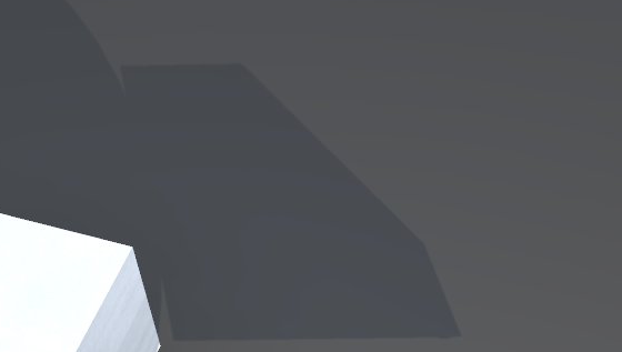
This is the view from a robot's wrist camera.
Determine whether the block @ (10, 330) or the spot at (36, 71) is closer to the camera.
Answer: the block @ (10, 330)
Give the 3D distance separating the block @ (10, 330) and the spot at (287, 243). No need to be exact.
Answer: 7 centimeters
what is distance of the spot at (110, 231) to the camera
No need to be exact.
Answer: 15 centimeters
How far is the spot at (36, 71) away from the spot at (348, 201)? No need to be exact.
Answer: 9 centimeters
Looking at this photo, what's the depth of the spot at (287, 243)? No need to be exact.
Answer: 15 centimeters
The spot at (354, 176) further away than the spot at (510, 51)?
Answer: no
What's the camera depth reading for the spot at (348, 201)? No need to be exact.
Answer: 16 centimeters
